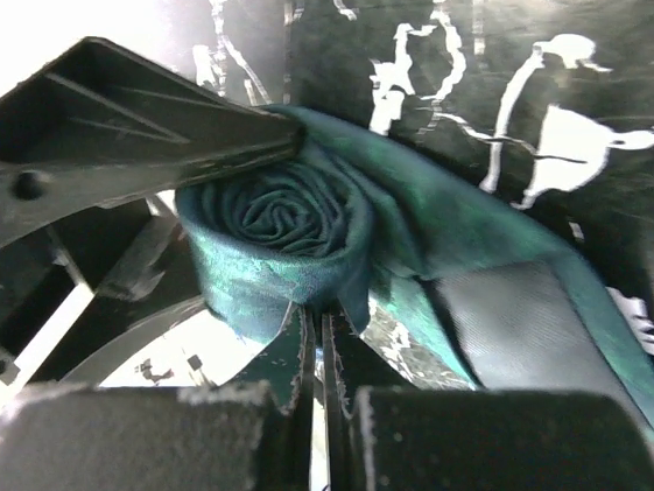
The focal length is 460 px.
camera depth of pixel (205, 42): 18 cm
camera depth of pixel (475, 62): 10 cm
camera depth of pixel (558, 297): 11 cm
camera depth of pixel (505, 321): 13 cm
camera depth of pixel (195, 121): 14 cm
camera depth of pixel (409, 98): 12 cm
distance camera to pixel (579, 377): 12 cm
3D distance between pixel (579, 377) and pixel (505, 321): 2 cm
